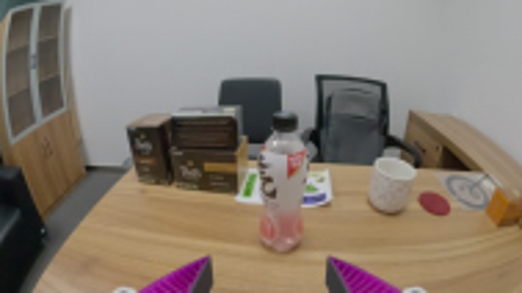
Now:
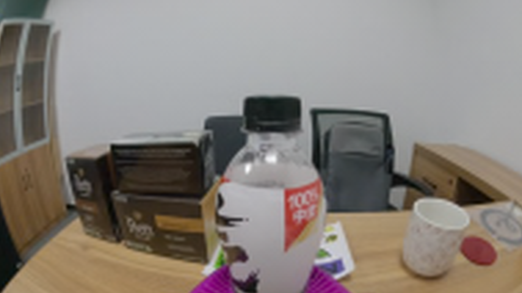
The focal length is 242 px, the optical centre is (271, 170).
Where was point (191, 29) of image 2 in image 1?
out of view
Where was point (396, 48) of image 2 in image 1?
[399, 21]
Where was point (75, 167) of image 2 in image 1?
[137, 132]
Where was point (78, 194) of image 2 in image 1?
[138, 153]
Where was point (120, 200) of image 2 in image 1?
[176, 154]
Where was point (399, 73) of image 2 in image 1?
[400, 44]
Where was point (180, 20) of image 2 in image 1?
out of view
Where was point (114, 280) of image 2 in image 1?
[173, 209]
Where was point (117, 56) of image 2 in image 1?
[133, 26]
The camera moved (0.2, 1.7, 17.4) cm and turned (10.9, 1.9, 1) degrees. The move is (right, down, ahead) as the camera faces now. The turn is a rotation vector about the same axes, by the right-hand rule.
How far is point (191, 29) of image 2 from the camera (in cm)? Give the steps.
In image 1: out of view, so can't triangulate
Depth: about 130.3 cm
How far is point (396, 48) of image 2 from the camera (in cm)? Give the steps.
In image 1: (399, 21)
Lens distortion: too large to triangulate
Depth: about 130.9 cm
